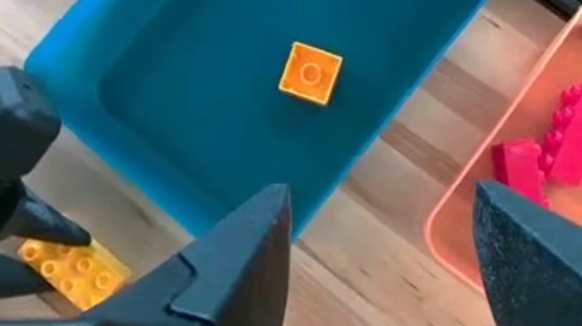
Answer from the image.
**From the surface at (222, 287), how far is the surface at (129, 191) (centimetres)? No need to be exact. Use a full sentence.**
As the crow flies, the surface at (222, 287) to the surface at (129, 191) is 33 cm.

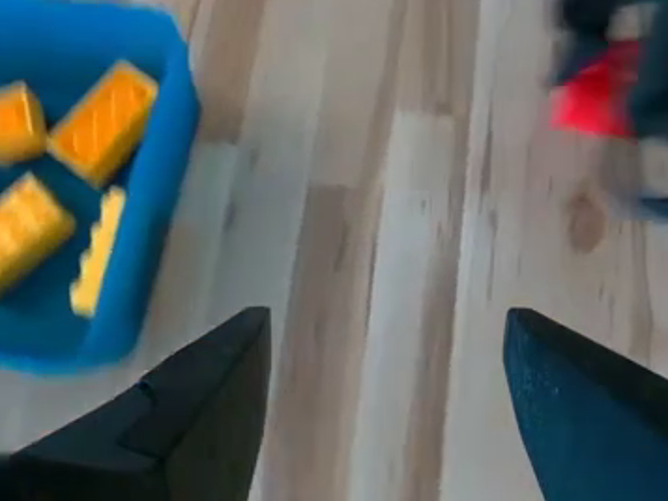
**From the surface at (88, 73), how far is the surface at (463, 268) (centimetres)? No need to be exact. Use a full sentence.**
As the crow flies, the surface at (88, 73) to the surface at (463, 268) is 26 cm.

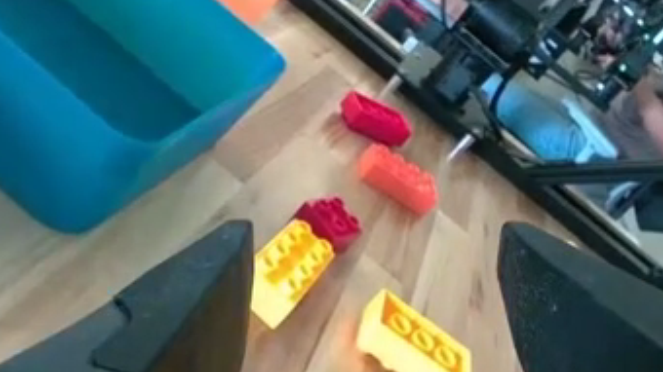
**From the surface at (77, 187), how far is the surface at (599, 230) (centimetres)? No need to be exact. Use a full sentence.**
As the crow flies, the surface at (77, 187) to the surface at (599, 230) is 64 cm.

